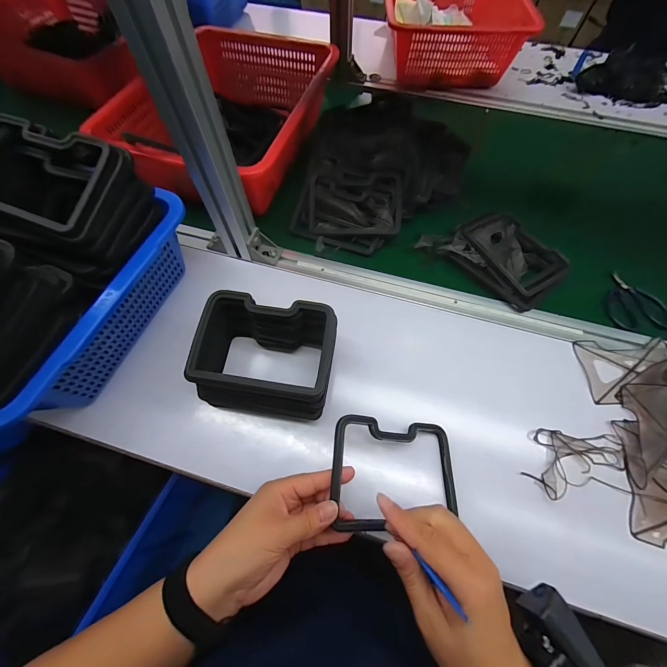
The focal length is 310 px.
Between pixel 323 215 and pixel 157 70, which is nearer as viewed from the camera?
pixel 157 70

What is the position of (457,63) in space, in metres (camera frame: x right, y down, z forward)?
(0.267, -0.583, 0.651)

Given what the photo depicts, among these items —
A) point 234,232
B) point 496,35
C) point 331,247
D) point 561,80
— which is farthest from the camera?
point 561,80

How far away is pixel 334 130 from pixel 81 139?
14.43 inches

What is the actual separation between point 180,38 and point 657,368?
618 millimetres

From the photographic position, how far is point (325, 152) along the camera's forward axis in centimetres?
51.7

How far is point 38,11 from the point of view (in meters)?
0.725

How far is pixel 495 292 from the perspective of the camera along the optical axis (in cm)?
46.4

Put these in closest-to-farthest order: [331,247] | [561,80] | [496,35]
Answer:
[331,247] → [496,35] → [561,80]

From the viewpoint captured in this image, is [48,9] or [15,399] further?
[48,9]

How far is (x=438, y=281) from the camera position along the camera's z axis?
489 millimetres

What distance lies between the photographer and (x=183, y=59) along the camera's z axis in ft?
0.867

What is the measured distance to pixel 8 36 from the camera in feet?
2.120

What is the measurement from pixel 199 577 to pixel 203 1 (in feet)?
3.504

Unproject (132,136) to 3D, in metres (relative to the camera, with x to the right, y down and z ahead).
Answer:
(-0.285, -0.281, 0.437)

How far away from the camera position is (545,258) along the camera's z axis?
1.550ft

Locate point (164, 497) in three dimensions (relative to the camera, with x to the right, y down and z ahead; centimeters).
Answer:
(-37.1, 36.0, 69.2)

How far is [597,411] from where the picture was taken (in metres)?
0.387

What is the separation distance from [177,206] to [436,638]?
19.07 inches

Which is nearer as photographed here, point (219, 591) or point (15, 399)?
point (219, 591)

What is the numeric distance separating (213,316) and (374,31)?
3.161 feet

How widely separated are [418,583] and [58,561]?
98.4 centimetres

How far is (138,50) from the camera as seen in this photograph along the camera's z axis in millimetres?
257
